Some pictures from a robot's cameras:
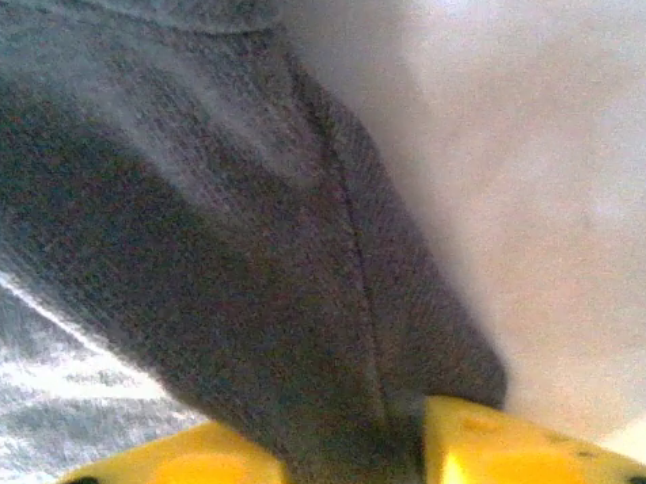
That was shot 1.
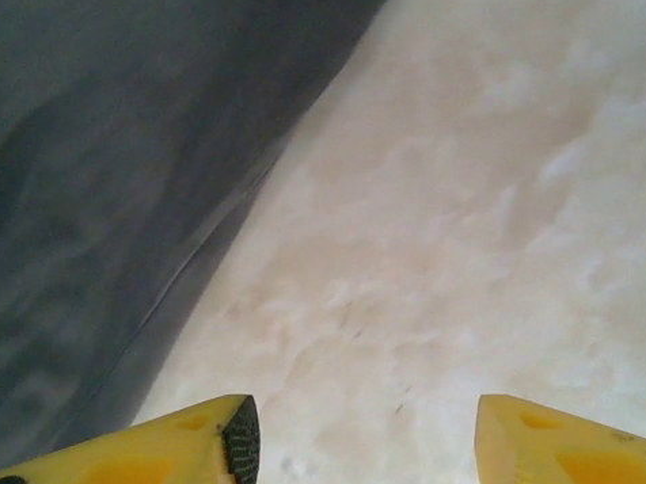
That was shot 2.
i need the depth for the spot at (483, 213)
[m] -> 0.175 meters
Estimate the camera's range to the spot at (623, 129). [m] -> 0.155 meters
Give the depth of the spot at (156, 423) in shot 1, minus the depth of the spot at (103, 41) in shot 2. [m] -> -0.119 meters
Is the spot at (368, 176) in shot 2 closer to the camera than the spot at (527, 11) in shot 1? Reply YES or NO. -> NO
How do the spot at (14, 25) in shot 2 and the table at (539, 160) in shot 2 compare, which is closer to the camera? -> the table at (539, 160) in shot 2
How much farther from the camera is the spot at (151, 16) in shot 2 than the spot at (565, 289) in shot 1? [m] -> 0.142 meters
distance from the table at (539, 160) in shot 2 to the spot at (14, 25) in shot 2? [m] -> 0.232 meters
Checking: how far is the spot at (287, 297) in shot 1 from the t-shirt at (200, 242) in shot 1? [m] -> 0.015 meters
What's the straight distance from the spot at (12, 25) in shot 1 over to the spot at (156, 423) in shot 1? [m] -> 0.074 meters
